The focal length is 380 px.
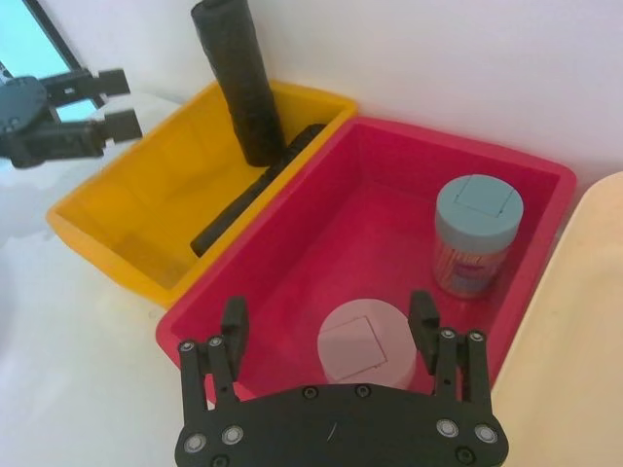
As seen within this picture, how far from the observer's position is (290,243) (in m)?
0.314

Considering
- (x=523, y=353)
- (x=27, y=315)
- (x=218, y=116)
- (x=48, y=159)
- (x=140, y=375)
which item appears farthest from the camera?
(x=218, y=116)

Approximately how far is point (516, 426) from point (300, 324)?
0.521 feet

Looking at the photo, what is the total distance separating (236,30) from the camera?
31.2cm

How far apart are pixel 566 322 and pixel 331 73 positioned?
278mm

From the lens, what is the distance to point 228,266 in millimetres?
262

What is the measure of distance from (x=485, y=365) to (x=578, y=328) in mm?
171

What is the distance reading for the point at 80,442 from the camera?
0.281 metres

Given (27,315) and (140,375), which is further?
(27,315)

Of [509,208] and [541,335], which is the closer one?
[509,208]

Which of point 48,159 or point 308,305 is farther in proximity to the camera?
point 308,305

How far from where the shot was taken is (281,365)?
28.5 centimetres

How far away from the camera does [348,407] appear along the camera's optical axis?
110mm

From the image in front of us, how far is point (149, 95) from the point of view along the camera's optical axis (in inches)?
22.60

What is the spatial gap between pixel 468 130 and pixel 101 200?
13.14 inches

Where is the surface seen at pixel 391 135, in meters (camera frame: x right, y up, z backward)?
(0.066, 0.082, -0.320)

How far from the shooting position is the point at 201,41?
327 mm

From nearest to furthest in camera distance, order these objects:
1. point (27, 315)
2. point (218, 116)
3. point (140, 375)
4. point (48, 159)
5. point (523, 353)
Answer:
point (48, 159) → point (523, 353) → point (140, 375) → point (27, 315) → point (218, 116)

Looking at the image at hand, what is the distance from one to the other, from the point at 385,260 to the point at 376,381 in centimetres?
15.1

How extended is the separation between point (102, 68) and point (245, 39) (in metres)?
0.452

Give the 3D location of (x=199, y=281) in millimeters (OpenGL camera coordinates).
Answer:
(-76, -32, -256)

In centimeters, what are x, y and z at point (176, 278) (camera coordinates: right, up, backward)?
(-12.6, -4.2, -35.2)

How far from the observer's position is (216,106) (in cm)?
43.0
